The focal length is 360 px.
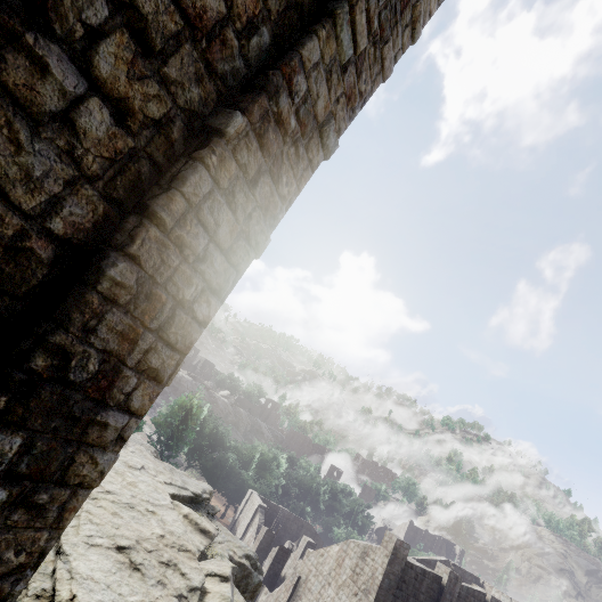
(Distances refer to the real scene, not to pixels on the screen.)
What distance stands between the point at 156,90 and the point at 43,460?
2.90 m

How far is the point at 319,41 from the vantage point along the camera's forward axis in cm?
384

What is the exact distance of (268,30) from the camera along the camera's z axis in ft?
11.8

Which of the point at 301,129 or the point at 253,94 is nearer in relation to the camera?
the point at 253,94

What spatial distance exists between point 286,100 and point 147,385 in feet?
10.2

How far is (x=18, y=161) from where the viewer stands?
2.34 m

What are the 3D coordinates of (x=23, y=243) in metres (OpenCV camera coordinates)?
(-1.80, -0.37, 2.51)

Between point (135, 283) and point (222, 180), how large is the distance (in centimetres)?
120

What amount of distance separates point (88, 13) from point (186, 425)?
42.5 metres

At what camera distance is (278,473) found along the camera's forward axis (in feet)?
208

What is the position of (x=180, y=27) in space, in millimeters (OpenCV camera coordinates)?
(-920, -2109, 2885)

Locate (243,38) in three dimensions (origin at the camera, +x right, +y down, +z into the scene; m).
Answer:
(-0.52, -2.41, 3.39)

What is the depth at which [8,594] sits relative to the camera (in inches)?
116

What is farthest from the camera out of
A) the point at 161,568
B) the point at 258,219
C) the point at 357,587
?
the point at 357,587

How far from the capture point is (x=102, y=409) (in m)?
3.10

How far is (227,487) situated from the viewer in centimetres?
5571

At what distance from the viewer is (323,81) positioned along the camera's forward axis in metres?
4.12

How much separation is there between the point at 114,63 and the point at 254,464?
65050 millimetres

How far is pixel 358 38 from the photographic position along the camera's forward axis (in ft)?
14.1

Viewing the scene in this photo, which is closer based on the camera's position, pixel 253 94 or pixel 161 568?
pixel 253 94

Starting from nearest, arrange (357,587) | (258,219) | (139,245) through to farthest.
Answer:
(139,245), (258,219), (357,587)

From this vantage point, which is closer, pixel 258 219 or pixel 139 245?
pixel 139 245

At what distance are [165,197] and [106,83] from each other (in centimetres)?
82
